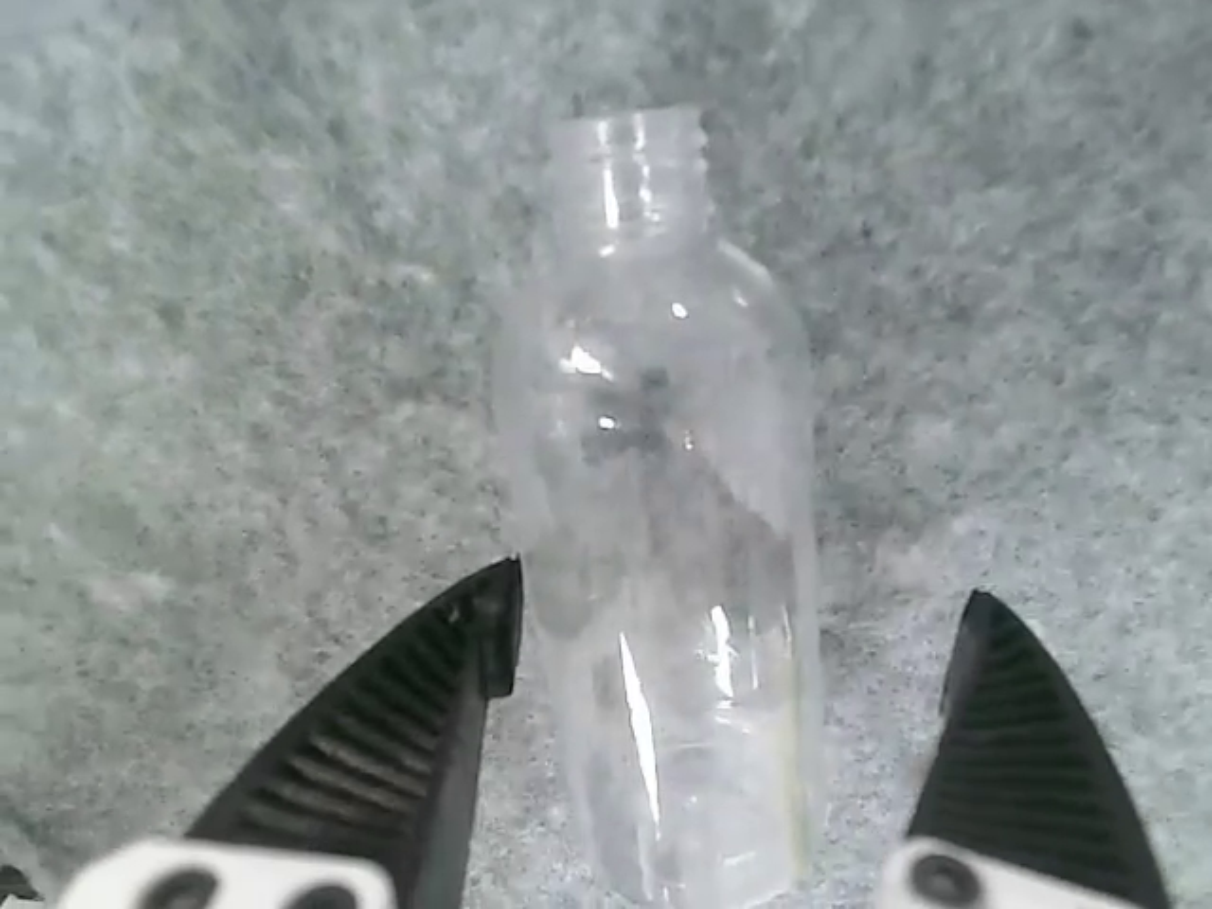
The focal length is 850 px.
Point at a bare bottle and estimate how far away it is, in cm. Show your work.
Position in the image: (663, 570)
Endpoints: (511, 514), (810, 504)
Apparent size = sqrt((810 - 511)^2 + (514 - 504)^2) = 299 px
True size: about 5.1 cm
Distance from the camera = focal length * true size / apparent size = 850 * 5.1 / 299 = 14.5 cm
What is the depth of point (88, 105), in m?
0.121
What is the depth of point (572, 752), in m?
0.165
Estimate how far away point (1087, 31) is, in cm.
11.7
